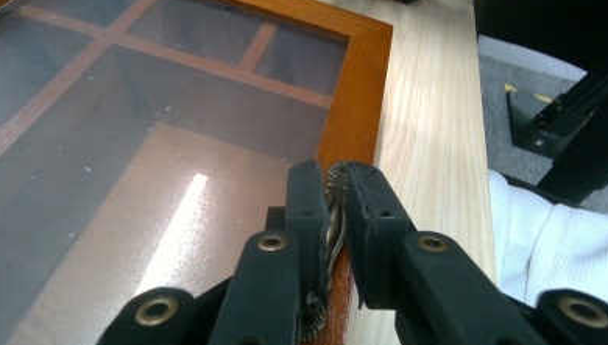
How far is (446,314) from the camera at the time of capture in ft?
0.18

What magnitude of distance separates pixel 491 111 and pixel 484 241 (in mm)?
1378

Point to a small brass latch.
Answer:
(331, 231)

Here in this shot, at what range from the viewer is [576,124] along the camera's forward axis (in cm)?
125.5

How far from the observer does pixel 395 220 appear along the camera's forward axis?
7.5cm

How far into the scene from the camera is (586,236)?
0.949 ft

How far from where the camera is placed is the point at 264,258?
65mm

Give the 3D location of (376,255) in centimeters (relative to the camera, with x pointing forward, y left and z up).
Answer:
(7.7, -1.6, -1.9)

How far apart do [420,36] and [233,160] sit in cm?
22.9

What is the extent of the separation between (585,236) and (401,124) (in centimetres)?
20.0

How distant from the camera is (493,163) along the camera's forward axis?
1216 mm

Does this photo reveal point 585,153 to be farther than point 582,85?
No

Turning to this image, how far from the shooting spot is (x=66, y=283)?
11.0 centimetres

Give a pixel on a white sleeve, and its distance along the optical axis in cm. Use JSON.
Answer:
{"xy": [562, 245], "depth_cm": 28.7}

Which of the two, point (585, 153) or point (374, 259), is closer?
point (374, 259)

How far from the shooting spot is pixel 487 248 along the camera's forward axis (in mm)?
196

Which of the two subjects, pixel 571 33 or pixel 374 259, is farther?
pixel 571 33

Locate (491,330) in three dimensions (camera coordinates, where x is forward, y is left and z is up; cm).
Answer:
(5.0, -2.8, -2.3)

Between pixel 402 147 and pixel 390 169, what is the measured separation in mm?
23
